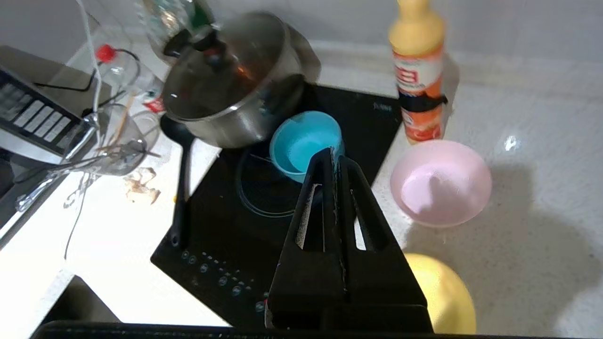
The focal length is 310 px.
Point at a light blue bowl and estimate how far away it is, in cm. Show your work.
Location: (304, 143)
Opposite edges: (273, 165), (337, 123)
Apparent size = √((337 − 273)² + (165 − 123)²) = 77 px
Physical size ≈ 12.0 cm
Depth = focal length × physical size / apparent size = 310 × 12.0 / 77 = 48.3 cm
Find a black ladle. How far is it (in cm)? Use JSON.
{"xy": [181, 183], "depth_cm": 58.5}
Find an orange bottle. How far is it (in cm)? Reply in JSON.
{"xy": [419, 70], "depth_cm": 33.7}
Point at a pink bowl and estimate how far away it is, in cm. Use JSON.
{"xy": [441, 181], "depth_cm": 43.3}
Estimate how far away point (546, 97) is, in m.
0.435
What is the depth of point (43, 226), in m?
0.690
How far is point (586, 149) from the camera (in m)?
0.387
